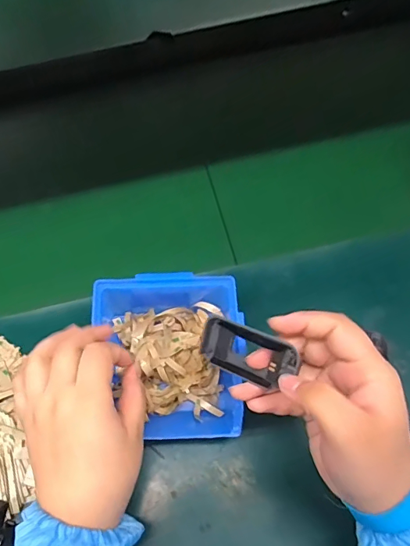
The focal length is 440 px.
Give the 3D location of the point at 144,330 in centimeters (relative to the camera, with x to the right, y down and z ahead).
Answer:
(-5.7, 5.6, 39.8)

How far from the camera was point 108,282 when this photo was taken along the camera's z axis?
14.77 inches

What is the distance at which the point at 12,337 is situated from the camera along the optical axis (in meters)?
0.414

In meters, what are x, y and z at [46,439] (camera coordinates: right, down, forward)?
(-0.106, 0.111, 0.266)

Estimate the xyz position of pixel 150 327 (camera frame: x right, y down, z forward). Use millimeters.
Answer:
(-52, 53, 401)

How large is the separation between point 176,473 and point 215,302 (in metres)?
0.159

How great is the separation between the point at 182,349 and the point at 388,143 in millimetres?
490

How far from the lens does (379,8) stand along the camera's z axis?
728 millimetres

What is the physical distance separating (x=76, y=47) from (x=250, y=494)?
78.8cm

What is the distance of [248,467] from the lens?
0.365m

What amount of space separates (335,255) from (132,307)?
0.674 ft

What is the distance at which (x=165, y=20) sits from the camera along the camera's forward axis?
77.8cm

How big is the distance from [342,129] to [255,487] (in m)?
0.647

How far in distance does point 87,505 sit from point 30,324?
222mm

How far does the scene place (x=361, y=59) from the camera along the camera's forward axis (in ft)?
2.480

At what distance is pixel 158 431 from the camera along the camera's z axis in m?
0.356

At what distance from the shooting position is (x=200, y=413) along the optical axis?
376 millimetres

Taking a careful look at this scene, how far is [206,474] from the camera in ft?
1.178
